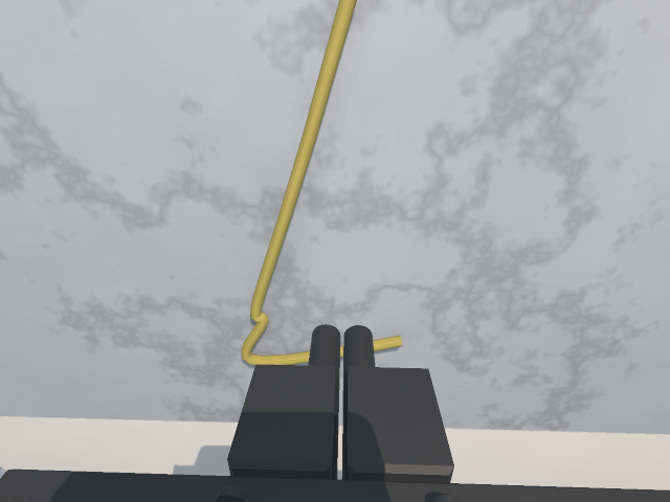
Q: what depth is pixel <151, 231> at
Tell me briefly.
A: By my estimate, pixel <151, 231> is 16.6 cm from the camera.
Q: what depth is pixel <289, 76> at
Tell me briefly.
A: By my estimate, pixel <289, 76> is 13.5 cm from the camera.
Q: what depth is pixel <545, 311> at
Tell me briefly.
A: By my estimate, pixel <545, 311> is 18.1 cm from the camera.
